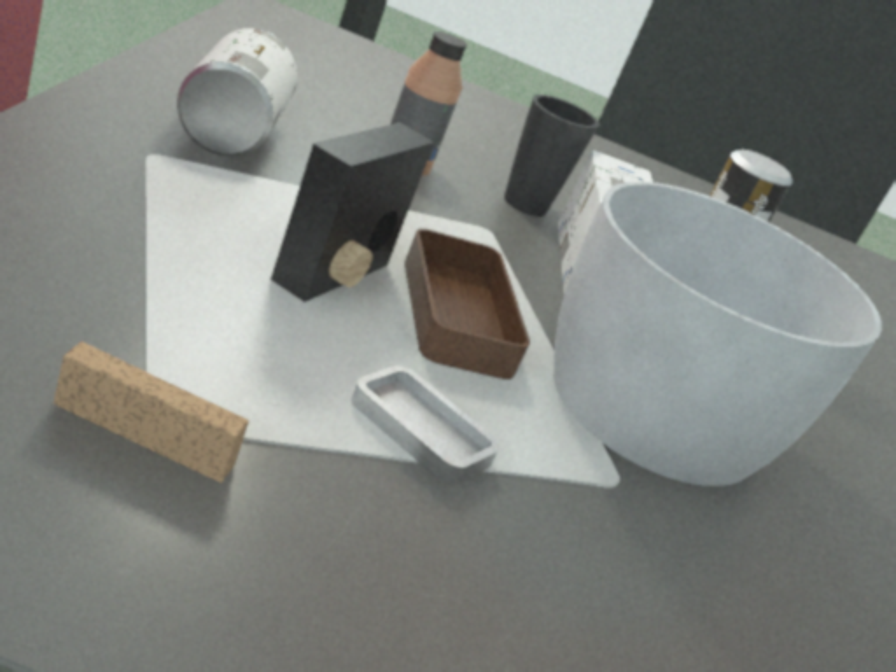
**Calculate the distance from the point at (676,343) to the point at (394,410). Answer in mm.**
166 mm

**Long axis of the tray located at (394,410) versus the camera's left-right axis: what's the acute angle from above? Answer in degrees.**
40°

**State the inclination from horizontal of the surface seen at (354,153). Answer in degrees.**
0°

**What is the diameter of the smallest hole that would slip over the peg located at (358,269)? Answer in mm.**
28 mm

